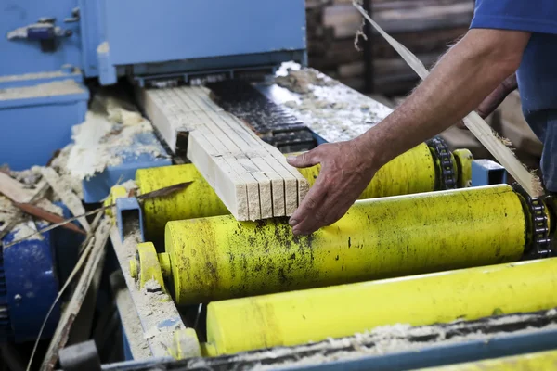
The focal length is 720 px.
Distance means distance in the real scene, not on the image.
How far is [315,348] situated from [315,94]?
2.56 meters

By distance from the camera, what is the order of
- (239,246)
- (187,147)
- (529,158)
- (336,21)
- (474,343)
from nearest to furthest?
(474,343) < (239,246) < (187,147) < (529,158) < (336,21)

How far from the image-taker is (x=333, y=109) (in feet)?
12.5

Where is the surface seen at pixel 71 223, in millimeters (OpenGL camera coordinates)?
(-990, -185, -3453)

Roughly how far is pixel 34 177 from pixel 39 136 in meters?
0.37

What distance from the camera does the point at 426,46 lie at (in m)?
7.73

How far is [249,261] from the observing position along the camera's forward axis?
2342mm

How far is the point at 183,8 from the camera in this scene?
3.87m

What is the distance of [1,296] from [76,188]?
2.07 feet

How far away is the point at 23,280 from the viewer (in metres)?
3.24

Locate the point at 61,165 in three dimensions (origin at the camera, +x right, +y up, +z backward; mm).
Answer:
(-1149, 106, -3818)

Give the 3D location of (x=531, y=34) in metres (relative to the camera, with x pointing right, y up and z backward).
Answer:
(0.74, 0.44, -2.09)

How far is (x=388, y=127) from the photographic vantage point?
2027 mm

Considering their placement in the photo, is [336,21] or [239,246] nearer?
[239,246]

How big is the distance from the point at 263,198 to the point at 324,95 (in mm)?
1817

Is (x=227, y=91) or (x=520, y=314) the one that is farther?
(x=227, y=91)

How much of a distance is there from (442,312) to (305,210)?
0.56 m

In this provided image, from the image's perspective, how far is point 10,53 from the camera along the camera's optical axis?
4.18 metres

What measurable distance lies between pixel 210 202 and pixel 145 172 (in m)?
0.33

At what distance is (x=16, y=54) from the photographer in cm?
420

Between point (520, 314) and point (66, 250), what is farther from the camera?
point (66, 250)

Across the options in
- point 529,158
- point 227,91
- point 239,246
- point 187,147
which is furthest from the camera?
point 529,158

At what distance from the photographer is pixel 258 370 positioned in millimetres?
1628
